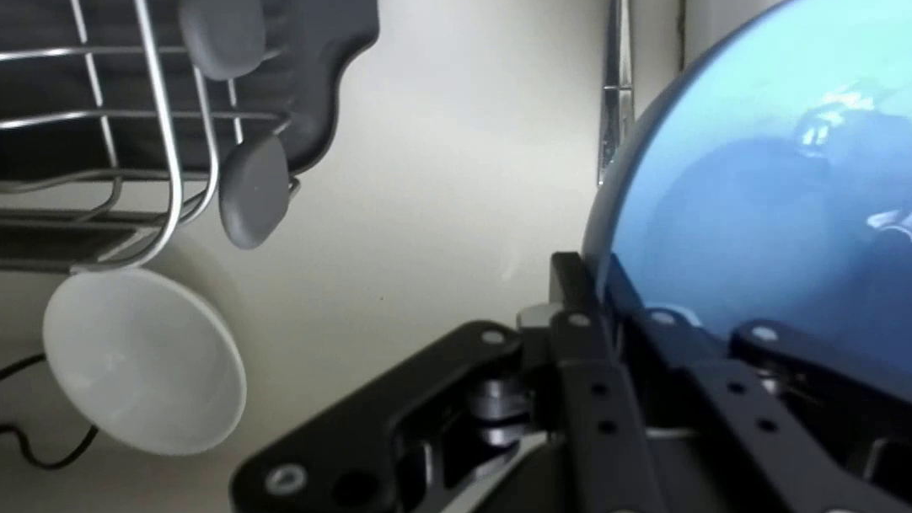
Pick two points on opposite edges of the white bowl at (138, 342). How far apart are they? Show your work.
Physical size ≈ 13.5 cm
Edge pixels: (48, 304), (241, 415)
Size in the image = sqrt((241 - 48)^2 + (415 - 304)^2) = 223 px
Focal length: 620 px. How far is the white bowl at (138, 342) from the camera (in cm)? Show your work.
Depth = focal length * physical size / size in the image = 620 * 13.5 / 223 = 37.5 cm
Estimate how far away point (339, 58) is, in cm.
30.0
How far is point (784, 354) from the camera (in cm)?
11.4
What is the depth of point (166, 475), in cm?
45.3
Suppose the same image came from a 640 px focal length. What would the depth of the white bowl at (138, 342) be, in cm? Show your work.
Depth = focal length * physical size / size in the image = 640 * 13.5 / 223 = 38.7 cm
